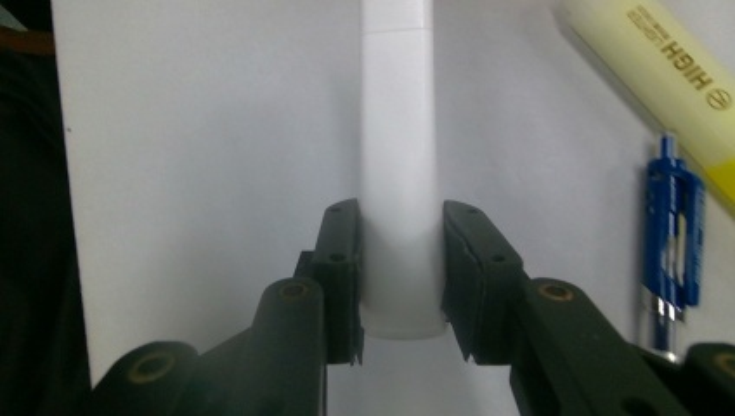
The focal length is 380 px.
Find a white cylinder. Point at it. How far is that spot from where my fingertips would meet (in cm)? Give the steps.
Where the fingertips would meet: at (396, 229), depth ≈ 11.2 cm
White cylinder: at (401, 286), depth ≈ 8.8 cm
Ahead = object depth − fingertip depth = 8.8 − 11.2 = -2.4 cm
Right of the fingertips ≈ -0.1 cm
Down from the fingertips ≈ 1.2 cm
Straight-line distance = √(ahead² + right² + down²) = √((-2.4)² + (-0.1)² + 1.2²) = 2.7 cm
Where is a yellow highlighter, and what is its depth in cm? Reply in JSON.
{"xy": [654, 56], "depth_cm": 13.1}
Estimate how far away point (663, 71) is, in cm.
13.0
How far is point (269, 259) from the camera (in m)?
0.15
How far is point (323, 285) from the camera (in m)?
0.07
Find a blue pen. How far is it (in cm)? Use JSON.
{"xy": [675, 193], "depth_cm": 12.4}
